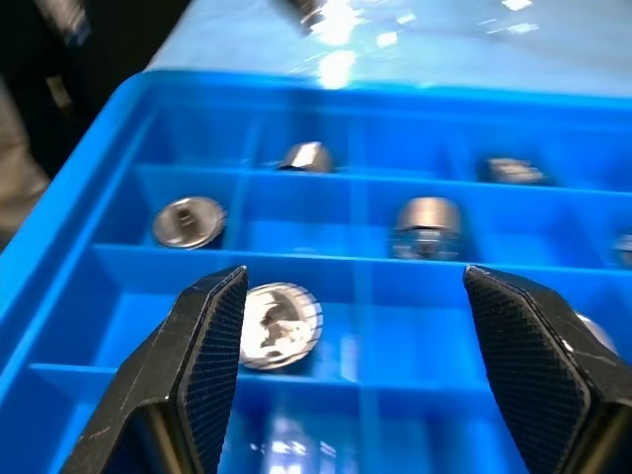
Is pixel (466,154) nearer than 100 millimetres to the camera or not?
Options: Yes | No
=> No
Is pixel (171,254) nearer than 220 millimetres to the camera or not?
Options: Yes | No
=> Yes
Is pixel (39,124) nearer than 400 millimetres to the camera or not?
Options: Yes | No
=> No
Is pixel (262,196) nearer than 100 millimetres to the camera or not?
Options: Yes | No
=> No
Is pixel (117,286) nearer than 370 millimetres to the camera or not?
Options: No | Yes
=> Yes
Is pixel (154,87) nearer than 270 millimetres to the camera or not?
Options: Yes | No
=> Yes
